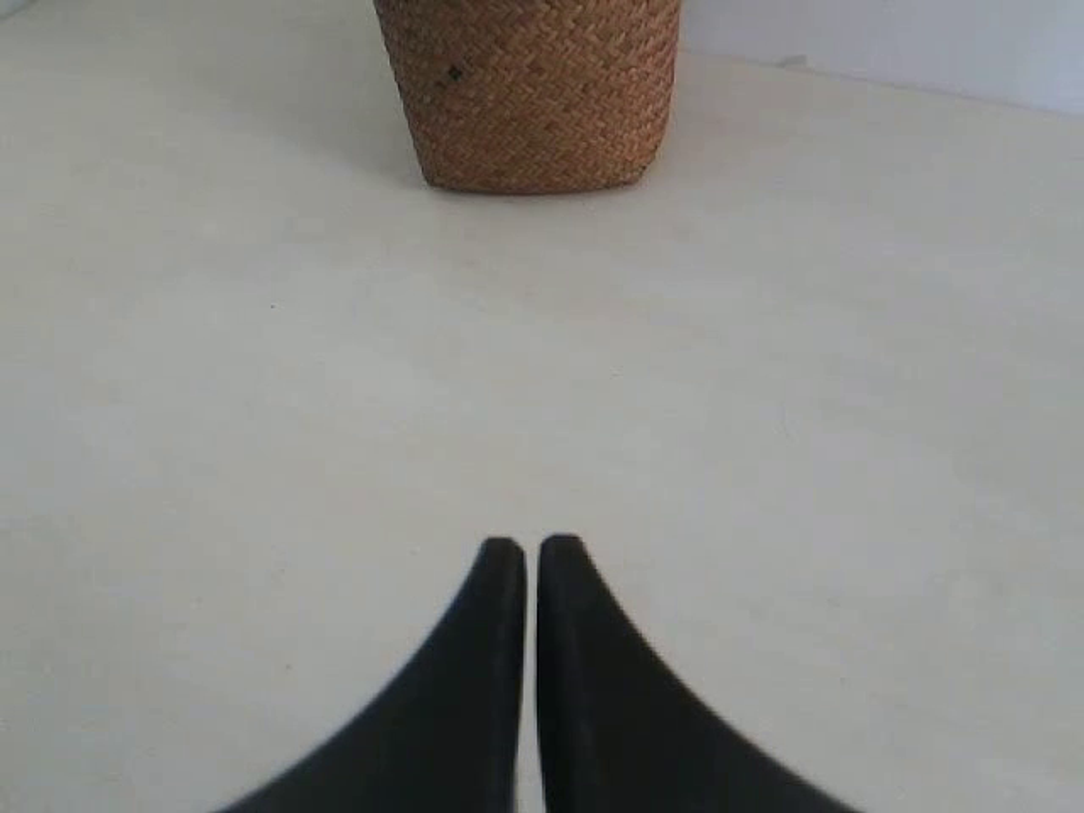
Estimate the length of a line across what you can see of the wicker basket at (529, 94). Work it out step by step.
Actual size ~ 18.1 cm
Opposite edges: (402, 96), (669, 96)
Apparent size = 669 - 402 = 267 px
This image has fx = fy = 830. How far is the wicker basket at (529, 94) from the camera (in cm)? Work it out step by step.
Distance = focal length * actual size / apparent size = 830 * 18.1 / 267 = 56.3 cm
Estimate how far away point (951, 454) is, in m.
0.427
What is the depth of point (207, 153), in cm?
67.9
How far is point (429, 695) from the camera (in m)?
0.077
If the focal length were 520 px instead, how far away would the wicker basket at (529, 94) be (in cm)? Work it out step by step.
Distance = focal length * actual size / apparent size = 520 * 18.1 / 267 = 35.3 cm
